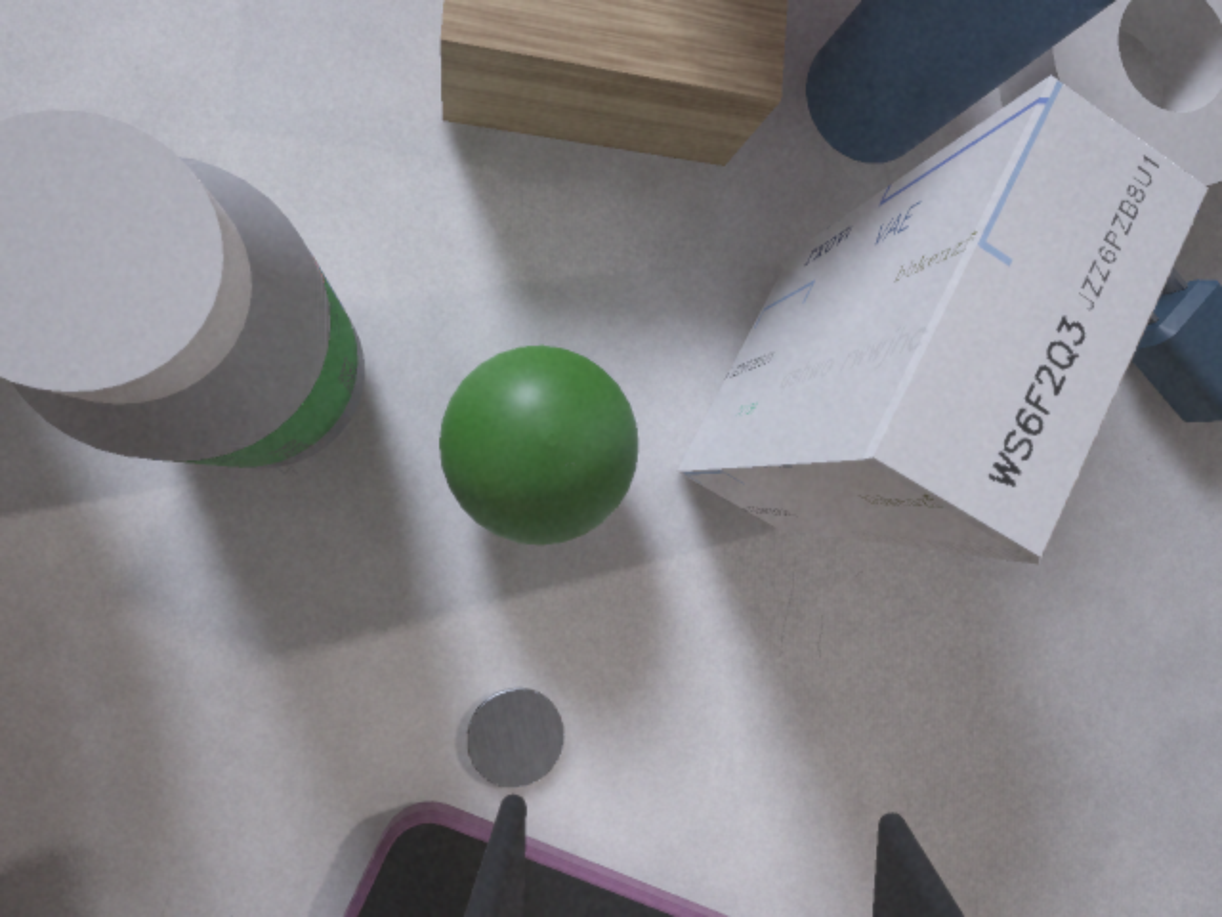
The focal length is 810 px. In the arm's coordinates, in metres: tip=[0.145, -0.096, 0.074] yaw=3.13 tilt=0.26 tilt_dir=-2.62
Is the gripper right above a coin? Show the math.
Coin: pixel (516, 738)
Spot straight below the gripper: (584, 707)
Gap right in the image ~ -0.015 m
Gap up in the image ~ -0.006 m
Image right, in the arm's axes = (cos(yaw), sin(yaw)) = (cos(3.13), sin(3.13)) = (-1.000, 0.012)
Image up, in the arm's axes = (-sin(yaw), cos(yaw)) = (-0.012, -1.000)
Move = gap right * image right + gap up * image up = -0.015 * (-1.000, 0.012) + (-0.006) * (-0.012, -1.000) = (0.015, 0.006) m
Target = tip + move = (0.145, -0.096) + (0.015, 0.006) = (0.160, -0.090) m
Distance to move = sqrt(0.015**2 + 0.006**2) = 0.016 m
Lined up (within 0.02 m)? 0.016 < 0.02, so yes
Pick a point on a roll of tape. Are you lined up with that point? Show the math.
Roll of tape: pixel (1180, 67)
Spot straight below the gripper: (584, 707)
Gap right in the image ~ 0.151 m
Gap up in the image ~ 0.166 m
Image right, in the arm's axes = (cos(yaw), sin(yaw)) = (cos(3.13), sin(3.13)) = (-1.000, 0.012)
Image up, in the arm's axes = (-sin(yaw), cos(yaw)) = (-0.012, -1.000)
Move = gap right * image right + gap up * image up = 0.151 * (-1.000, 0.012) + 0.166 * (-0.012, -1.000) = (-0.153, -0.164) m
Target = tip + move = (0.145, -0.096) + (-0.153, -0.164) = (-0.008, -0.260) m
Distance to move = sqrt((-0.153)**2 + (-0.164)**2) = 0.224 m
Lined up (within 0.02 m)? 0.224 >= 0.02, so no
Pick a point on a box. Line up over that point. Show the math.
Box: pixel (953, 339)
Spot straight below the gripper: (584, 707)
Gap right in the image ~ 0.031 m
Gap up in the image ~ 0.070 m
Image right, in the arm's axes = (cos(yaw), sin(yaw)) = (cos(3.13), sin(3.13)) = (-1.000, 0.012)
Image up, in the arm's axes = (-sin(yaw), cos(yaw)) = (-0.012, -1.000)
Move = gap right * image right + gap up * image up = 0.031 * (-1.000, 0.012) + 0.070 * (-0.012, -1.000) = (-0.032, -0.070) m
Target = tip + move = (0.145, -0.096) + (-0.032, -0.070) = (0.113, -0.166) m
Distance to move = sqrt((-0.032)**2 + (-0.070)**2) = 0.077 m
Lined up already (within 0.02 m)? 0.077 >= 0.02, so no
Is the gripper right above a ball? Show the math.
Ball: pixel (539, 446)
Spot straight below the gripper: (584, 707)
Gap right in the image ~ -0.017 m
Gap up in the image ~ 0.056 m
Image right, in the arm's axes = (cos(yaw), sin(yaw)) = (cos(3.13), sin(3.13)) = (-1.000, 0.012)
Image up, in the arm's axes = (-sin(yaw), cos(yaw)) = (-0.012, -1.000)
Move = gap right * image right + gap up * image up = -0.017 * (-1.000, 0.012) + 0.056 * (-0.012, -1.000) = (0.016, -0.056) m
Target = tip + move = (0.145, -0.096) + (0.016, -0.056) = (0.161, -0.152) m
Distance to move = sqrt(0.016**2 + (-0.056)**2) = 0.058 m
Lined up (within 0.02 m)? 0.058 >= 0.02, so no
